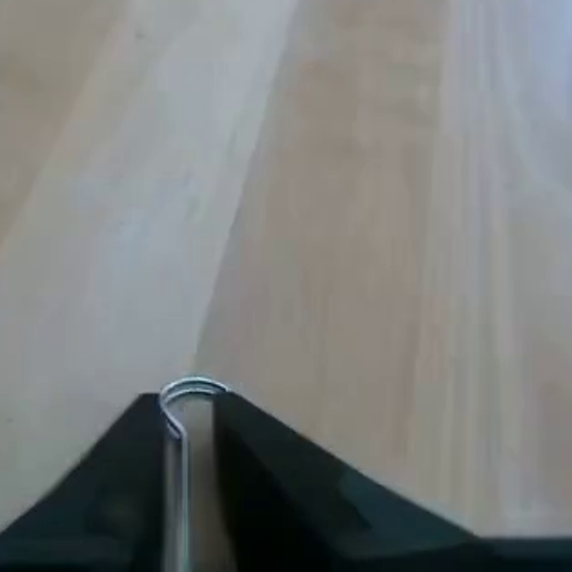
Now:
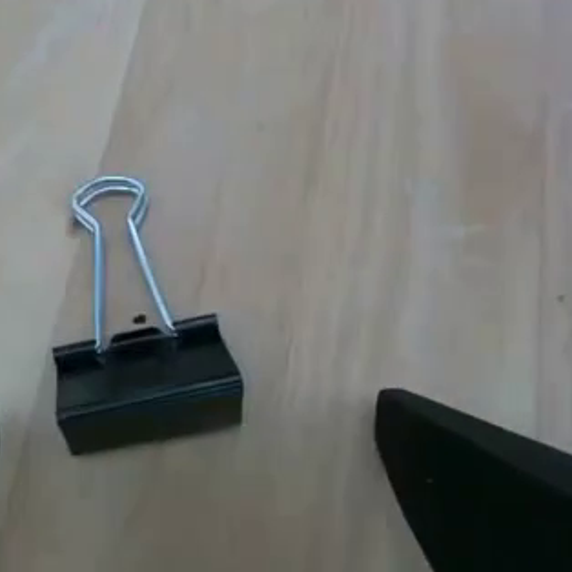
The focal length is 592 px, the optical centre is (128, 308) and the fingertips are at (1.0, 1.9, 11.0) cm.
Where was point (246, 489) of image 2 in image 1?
out of view
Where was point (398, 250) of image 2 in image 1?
[487, 521]
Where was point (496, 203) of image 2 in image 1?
out of view
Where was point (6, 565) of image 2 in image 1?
out of view
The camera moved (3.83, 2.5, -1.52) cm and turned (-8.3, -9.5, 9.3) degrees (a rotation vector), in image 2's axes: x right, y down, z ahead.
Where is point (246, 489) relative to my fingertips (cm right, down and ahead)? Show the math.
In image 1: out of view, so can't triangulate
Depth ≈ 10.9 cm
Right of the camera = (x - centre x) · depth / focal length = (246 - 128) · 10.9 / 592 = 2.2 cm
Down from the camera = (y - centre y) · depth / focal length = (489 - 308) · 10.9 / 592 = 3.3 cm
Offset = (right, down, depth) - fingertips = (2.2, 3.3, 10.9) - (1.0, 1.9, 11.0) = (1.2, 1.4, -0.1) cm
Between the fingers? maybe
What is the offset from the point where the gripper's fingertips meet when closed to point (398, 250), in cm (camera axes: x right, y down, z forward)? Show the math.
In image 1: (487, 521)
Lens distortion: small
Corrected for the turn = (487, 521) rotated by (8.3, 9.5, -9.3) degrees = (648, 376)
Shift in x = 648 - 398 = 250 px
Pixels from centre = 648 - 128 = 520 px
Depth = (focal length · move right - pixels from centre · move ahead) / shift = (592 · 3.83 - 520 · (-1.52)) / 250 = (2267.36 - (-790.4)) / 250 = 3057.76 / 250 = 12.2 cm
Right of the camera = (x - centre x) · depth / focal length = (398 - 128) · 12.2 / 592 = 5.6 cm
Down from the camera = (y - centre y) · depth / focal length = (250 - 308) · 12.2 / 592 = -1.2 cm
Offset = (right, down, depth) - fingertips = (5.6, -1.2, 12.2) - (1.0, 1.9, 11.0) = (4.6, -3.1, 1.2) cm
Between the fingers? no
